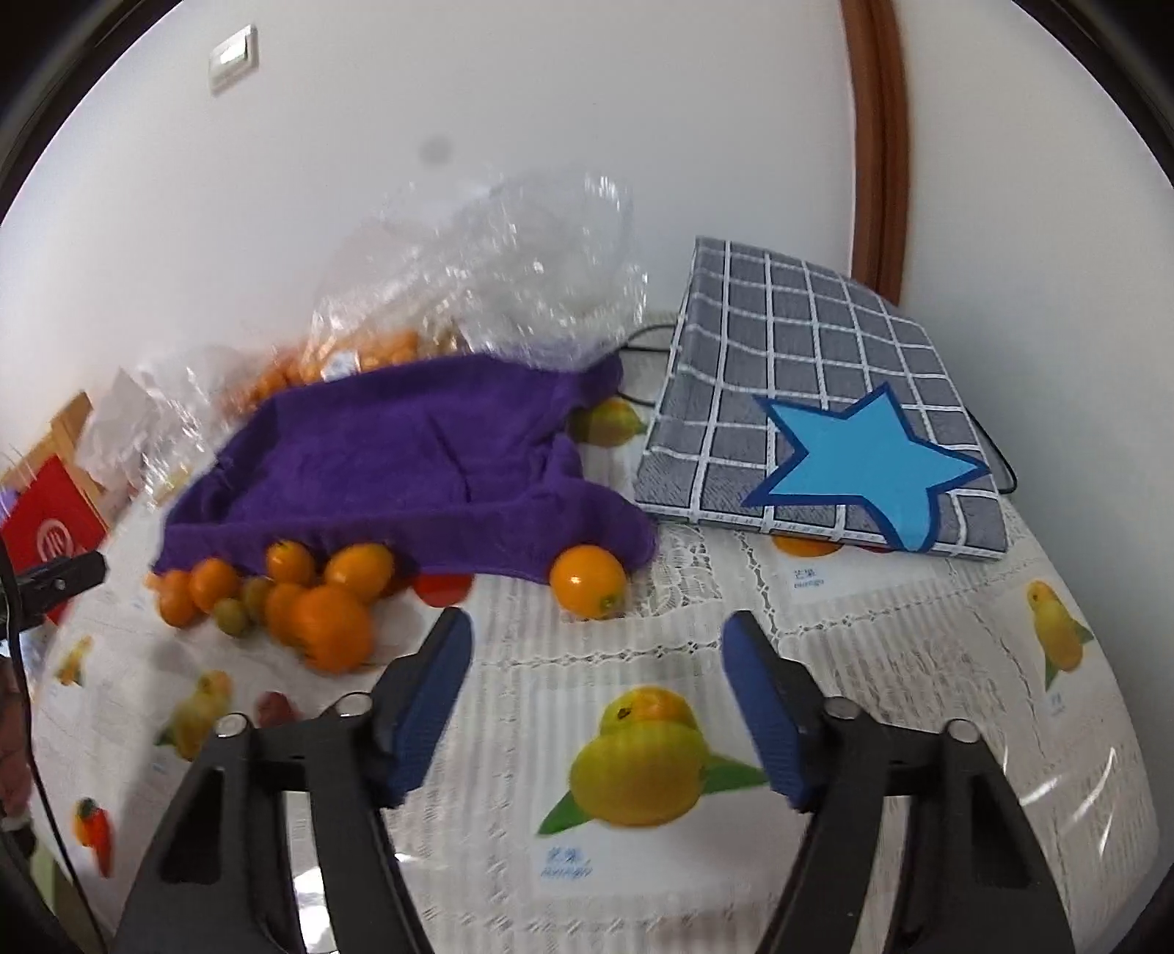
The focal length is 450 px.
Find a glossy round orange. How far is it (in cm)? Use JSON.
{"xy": [588, 581], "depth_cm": 19.8}
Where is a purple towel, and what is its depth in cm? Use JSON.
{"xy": [450, 461], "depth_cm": 29.5}
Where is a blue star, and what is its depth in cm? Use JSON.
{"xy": [862, 455], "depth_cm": 24.2}
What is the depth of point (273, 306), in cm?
48.1
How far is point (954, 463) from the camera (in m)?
0.222
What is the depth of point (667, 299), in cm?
52.3
